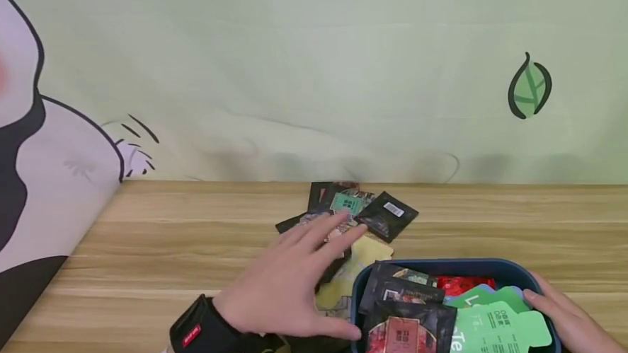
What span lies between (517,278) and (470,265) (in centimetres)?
6.4

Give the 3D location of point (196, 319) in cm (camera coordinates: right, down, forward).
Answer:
(-10.9, 15.1, 37.3)

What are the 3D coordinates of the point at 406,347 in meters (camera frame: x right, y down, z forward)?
(0.106, 0.218, 0.408)

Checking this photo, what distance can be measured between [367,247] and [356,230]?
0.151 m

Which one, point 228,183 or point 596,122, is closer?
point 596,122

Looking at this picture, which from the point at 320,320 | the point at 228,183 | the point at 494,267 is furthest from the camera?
the point at 228,183

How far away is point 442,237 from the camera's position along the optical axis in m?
0.580

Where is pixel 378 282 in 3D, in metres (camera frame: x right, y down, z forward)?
(0.086, 0.157, 0.482)

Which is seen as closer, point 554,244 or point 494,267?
point 494,267

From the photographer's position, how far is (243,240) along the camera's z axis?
0.636 meters

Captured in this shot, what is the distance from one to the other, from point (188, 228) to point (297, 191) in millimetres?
195

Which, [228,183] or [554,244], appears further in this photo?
[228,183]

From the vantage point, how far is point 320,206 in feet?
2.152

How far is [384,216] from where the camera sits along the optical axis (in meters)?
0.627

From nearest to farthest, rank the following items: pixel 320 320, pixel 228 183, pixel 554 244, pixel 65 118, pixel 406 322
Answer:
pixel 320 320
pixel 406 322
pixel 554 244
pixel 65 118
pixel 228 183

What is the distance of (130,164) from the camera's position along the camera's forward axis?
2.448 ft

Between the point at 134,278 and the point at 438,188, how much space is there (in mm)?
524

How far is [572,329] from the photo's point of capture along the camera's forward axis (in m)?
0.376

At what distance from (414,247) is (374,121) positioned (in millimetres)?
234

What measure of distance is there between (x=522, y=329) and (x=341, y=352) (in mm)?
228

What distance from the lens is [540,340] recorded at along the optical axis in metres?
0.389

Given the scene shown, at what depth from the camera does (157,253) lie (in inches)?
25.39

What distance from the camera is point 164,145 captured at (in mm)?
684
